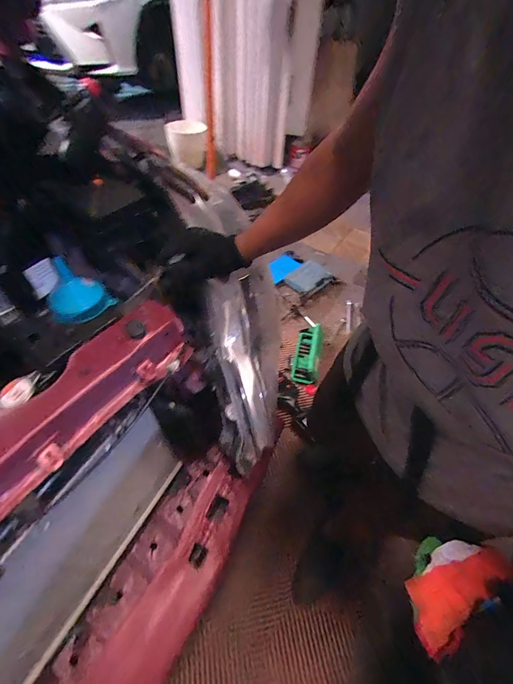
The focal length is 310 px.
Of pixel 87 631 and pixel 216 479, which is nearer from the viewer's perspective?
pixel 216 479

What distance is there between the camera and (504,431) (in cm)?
27.3

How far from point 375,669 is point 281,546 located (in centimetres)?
38.0

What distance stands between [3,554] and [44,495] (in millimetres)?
73

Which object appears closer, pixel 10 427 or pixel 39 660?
pixel 10 427

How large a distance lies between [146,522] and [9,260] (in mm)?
708

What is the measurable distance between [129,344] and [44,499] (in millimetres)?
237

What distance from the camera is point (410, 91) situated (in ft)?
0.701

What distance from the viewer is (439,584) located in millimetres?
399

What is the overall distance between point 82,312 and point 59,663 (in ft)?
2.412

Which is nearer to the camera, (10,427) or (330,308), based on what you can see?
(10,427)

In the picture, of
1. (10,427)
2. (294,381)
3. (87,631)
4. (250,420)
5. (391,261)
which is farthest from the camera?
(294,381)

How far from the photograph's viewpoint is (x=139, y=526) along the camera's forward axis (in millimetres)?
777

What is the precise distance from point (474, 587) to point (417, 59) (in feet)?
1.819

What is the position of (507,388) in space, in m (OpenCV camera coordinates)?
(0.199, 0.037, 0.249)

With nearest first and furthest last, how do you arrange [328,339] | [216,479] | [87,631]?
[216,479], [87,631], [328,339]

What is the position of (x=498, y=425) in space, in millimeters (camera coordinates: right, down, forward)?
(213, 74, 275)

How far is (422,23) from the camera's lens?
192 mm

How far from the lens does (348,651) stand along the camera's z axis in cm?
89.8

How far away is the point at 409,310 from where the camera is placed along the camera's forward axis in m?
0.299

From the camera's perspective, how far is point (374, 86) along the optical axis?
29.8cm

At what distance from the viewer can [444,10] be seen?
18.0cm

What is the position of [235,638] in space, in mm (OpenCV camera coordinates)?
(-60, 848, 896)
